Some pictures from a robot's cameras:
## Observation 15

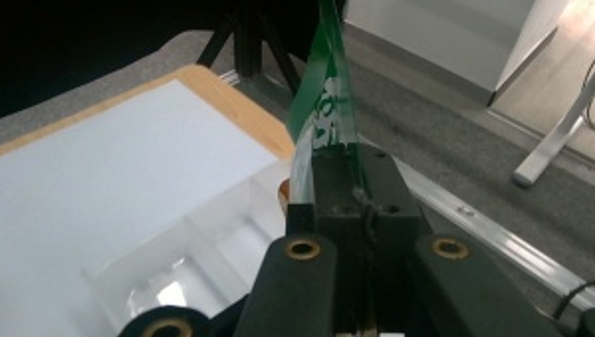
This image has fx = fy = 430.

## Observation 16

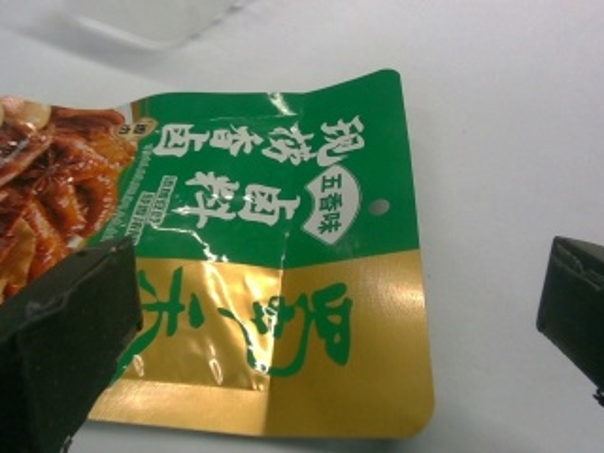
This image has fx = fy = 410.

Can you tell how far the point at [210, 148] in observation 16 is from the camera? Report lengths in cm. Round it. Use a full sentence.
In camera coordinates, the point at [210, 148] in observation 16 has a depth of 20 centimetres.
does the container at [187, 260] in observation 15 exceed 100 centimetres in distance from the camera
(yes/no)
No
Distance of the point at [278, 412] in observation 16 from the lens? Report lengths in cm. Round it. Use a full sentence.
In camera coordinates, the point at [278, 412] in observation 16 has a depth of 13 centimetres.
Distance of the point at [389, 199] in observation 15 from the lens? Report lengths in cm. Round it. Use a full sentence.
The distance between the lens and the point at [389, 199] in observation 15 is 8 centimetres.
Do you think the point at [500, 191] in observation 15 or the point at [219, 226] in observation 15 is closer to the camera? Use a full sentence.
Of the point at [500, 191] in observation 15 and the point at [219, 226] in observation 15, the one in front from the camera's view is the point at [219, 226] in observation 15.
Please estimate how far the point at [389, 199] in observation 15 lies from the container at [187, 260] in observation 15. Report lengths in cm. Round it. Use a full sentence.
The point at [389, 199] in observation 15 and the container at [187, 260] in observation 15 are 38 centimetres apart.
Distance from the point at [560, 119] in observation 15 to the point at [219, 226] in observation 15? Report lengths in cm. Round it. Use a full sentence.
The point at [219, 226] in observation 15 and the point at [560, 119] in observation 15 sit about 156 centimetres from each other.
